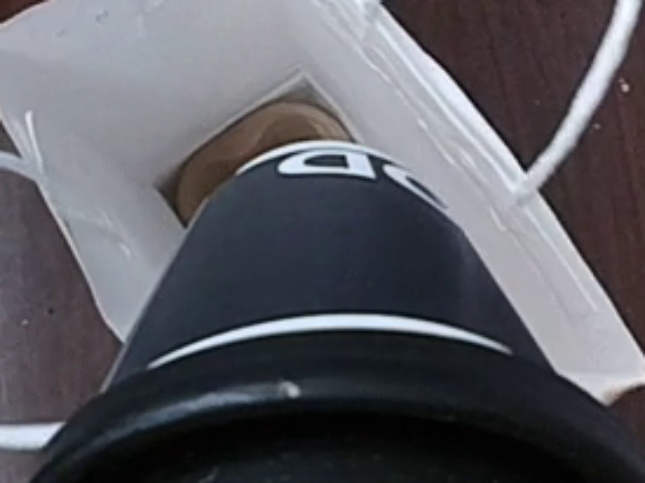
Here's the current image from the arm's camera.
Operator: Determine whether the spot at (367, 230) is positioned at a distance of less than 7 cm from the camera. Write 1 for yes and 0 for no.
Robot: 0
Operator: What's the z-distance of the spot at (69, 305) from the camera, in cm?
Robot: I'd say 46.7 cm.
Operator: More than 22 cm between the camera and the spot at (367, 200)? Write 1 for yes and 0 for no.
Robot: 0
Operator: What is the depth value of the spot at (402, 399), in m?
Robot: Around 0.075 m.
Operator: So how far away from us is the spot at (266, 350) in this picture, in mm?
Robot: About 79 mm from the camera.
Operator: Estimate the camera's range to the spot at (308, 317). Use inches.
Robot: It's roughly 3.5 in from the lens.
